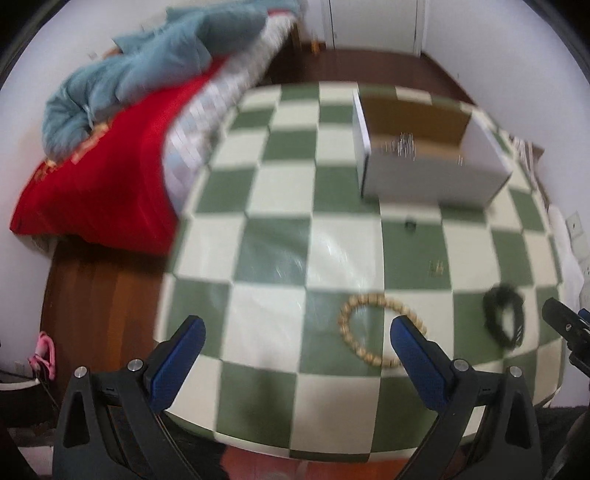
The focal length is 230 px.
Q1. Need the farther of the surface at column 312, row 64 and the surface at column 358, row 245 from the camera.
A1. the surface at column 312, row 64

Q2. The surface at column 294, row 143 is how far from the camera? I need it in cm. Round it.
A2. approx. 30 centimeters

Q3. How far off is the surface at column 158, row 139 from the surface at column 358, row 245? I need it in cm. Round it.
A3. approx. 37 centimeters

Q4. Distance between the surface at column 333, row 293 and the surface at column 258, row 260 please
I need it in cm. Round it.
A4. approx. 8 centimeters

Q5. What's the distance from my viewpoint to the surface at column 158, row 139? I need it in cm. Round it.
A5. approx. 30 centimeters

